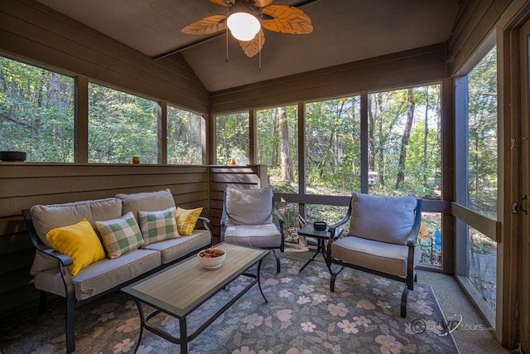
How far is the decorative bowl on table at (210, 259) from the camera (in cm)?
179.4
